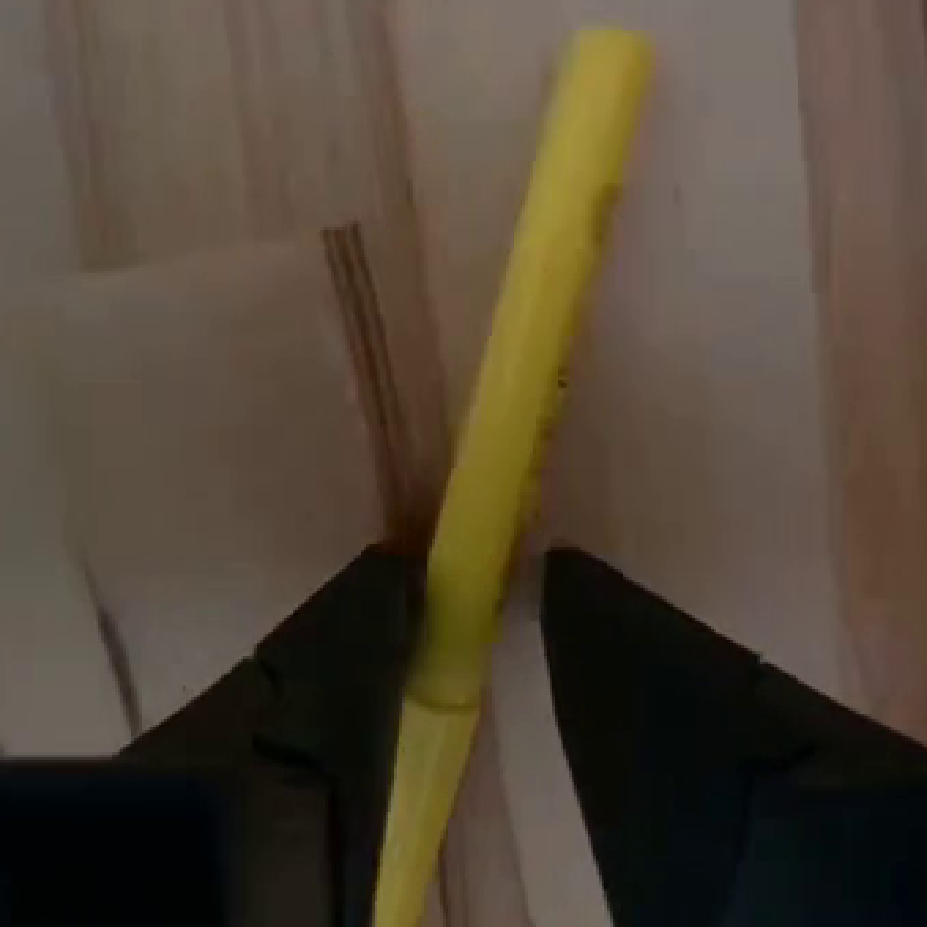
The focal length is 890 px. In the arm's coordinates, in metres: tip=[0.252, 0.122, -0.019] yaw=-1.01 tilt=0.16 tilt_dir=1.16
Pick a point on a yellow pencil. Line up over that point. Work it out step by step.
Yellow pencil: at (518, 378)
Where the gripper would land: (492, 596)
Offset right in the image ~ 0.003 m
Offset up in the image ~ 0.029 m
Image right, in the arm's axes = (cos(yaw), sin(yaw)) = (cos(-1.01), sin(-1.01)) = (0.532, -0.847)
Image up, in the arm's axes = (-sin(yaw), cos(yaw)) = (0.847, 0.532)
Move = offset right * image right + offset up * image up = 0.003 * (0.532, -0.847) + 0.029 * (0.847, 0.532) = (0.026, 0.013) m
Target = tip + move = (0.252, 0.122) + (0.026, 0.013) = (0.278, 0.135) m
Distance to move = sqrt(0.026**2 + 0.013**2) = 0.029 m
Lined up before moving (within 0.02 m)? 0.029 >= 0.02, so no
